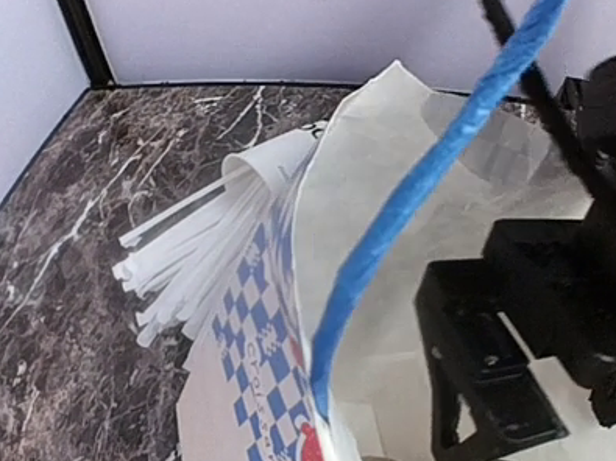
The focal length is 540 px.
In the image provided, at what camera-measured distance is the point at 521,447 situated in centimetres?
13.7

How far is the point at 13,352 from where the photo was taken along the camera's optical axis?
48.1cm

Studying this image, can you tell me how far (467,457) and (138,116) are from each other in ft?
2.172

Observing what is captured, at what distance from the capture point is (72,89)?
31.31 inches

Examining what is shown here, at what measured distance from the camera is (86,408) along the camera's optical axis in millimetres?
431

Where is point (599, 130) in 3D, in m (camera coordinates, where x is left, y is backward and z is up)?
(-0.066, -0.110, 0.025)

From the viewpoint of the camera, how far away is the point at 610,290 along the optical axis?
14.5 centimetres

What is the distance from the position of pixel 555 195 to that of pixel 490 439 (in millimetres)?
126

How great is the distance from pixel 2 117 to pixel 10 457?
1.517 ft

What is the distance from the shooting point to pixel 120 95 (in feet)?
2.478

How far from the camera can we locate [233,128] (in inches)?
25.81

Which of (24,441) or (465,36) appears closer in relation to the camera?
(24,441)

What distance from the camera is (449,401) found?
18.8 cm

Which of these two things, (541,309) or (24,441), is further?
(24,441)

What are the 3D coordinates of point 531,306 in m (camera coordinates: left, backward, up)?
(-0.068, -0.152, -0.022)

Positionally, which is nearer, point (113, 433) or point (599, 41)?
point (113, 433)
